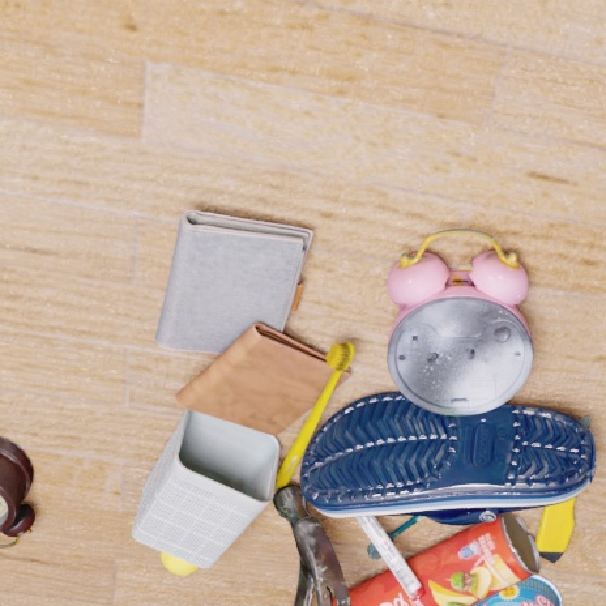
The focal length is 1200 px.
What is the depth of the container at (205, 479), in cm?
104.9
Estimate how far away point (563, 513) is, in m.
1.101
